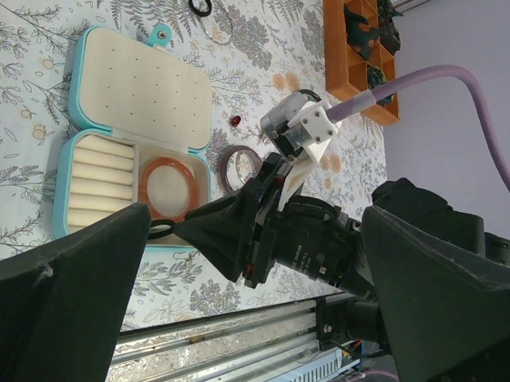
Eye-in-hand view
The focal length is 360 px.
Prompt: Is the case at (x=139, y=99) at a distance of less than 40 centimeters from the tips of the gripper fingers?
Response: Yes

